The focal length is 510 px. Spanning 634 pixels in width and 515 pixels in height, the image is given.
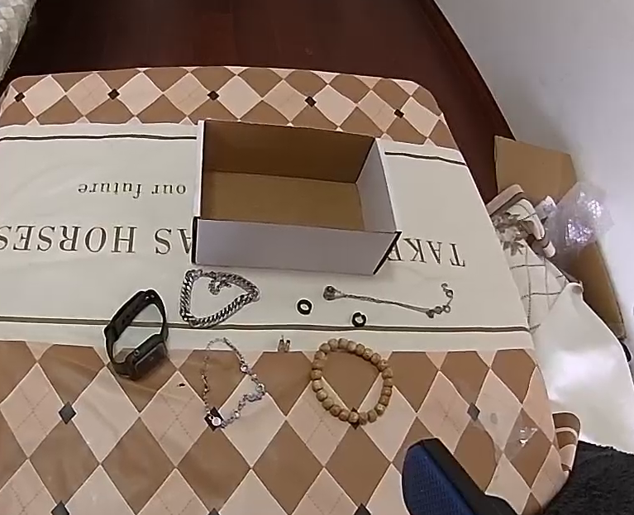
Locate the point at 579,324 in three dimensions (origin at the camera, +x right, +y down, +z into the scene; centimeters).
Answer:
(50.9, 11.3, 86.9)

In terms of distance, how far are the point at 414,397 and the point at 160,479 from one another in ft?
0.76

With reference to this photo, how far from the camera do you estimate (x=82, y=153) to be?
19.51 inches

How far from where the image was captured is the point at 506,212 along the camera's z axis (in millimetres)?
940

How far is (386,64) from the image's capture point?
148.9 centimetres

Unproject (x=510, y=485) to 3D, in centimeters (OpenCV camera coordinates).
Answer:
(19.3, 20.4, 42.0)

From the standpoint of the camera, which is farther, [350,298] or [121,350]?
[350,298]

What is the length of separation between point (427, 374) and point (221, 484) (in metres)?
0.21

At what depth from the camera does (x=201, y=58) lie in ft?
4.31

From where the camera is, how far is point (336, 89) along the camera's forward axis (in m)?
0.64

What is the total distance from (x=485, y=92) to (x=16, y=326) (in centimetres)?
142.2

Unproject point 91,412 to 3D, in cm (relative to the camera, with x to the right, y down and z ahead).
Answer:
(-17.6, 12.4, 36.0)

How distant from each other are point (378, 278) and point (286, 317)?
0.345ft

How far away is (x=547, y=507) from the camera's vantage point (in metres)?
0.42

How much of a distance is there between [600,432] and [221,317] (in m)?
0.71

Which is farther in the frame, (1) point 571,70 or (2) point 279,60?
(2) point 279,60

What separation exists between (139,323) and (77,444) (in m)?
0.12

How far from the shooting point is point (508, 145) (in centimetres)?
100.4

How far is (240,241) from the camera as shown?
436 mm

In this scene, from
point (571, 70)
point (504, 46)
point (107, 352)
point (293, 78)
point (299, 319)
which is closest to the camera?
point (107, 352)

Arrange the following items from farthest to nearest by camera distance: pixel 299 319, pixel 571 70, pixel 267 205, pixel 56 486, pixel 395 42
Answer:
pixel 395 42 → pixel 571 70 → pixel 267 205 → pixel 299 319 → pixel 56 486

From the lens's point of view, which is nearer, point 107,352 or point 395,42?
point 107,352

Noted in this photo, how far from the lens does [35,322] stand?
0.39m
